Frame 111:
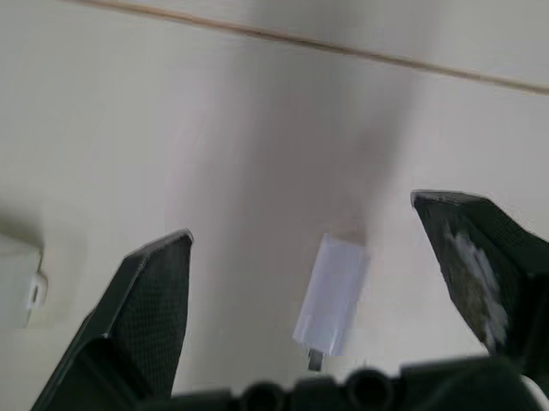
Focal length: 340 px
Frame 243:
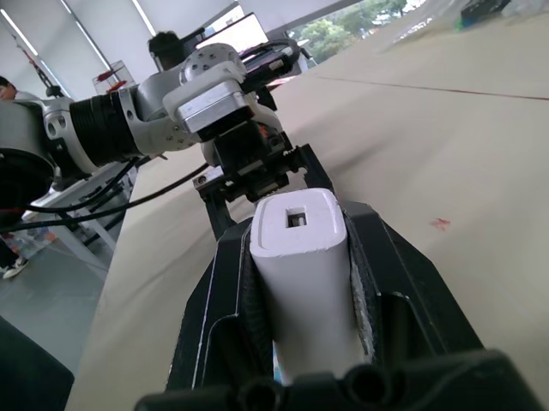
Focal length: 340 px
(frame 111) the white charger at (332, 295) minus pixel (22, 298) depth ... -3.7 centimetres.
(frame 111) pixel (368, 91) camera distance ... 16.9 centimetres.
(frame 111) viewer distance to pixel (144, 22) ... 19.1 centimetres.
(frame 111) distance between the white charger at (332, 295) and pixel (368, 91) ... 10.1 centimetres.
